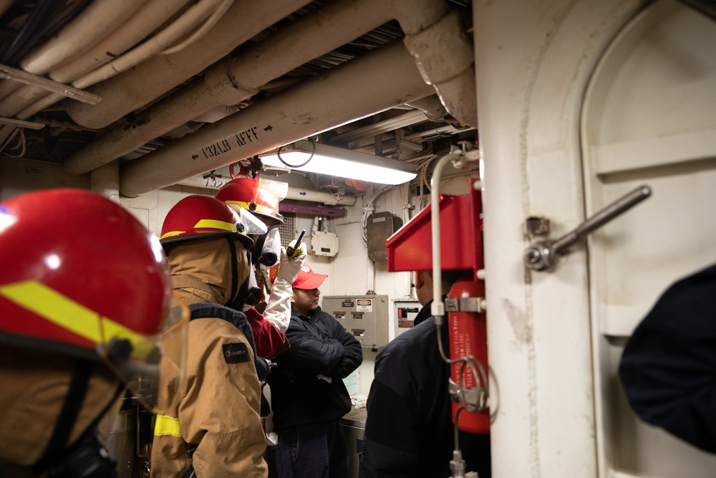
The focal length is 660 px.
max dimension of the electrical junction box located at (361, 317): 0.49 m.
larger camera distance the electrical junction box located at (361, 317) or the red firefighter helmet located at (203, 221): The electrical junction box.
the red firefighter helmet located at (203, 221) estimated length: 0.35 m.
